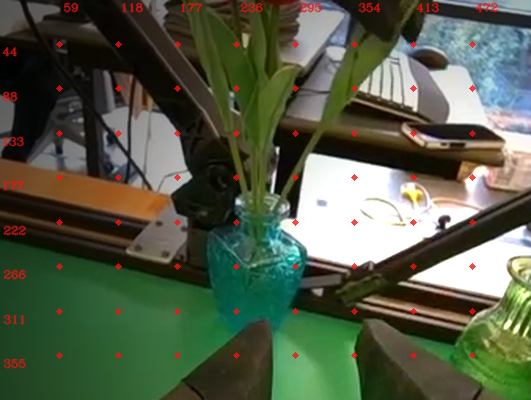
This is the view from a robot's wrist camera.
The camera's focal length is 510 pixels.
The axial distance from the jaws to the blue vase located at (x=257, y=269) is 31 cm.
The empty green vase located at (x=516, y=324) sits 34 cm from the gripper's fingertips.
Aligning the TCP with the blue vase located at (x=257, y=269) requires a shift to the left.
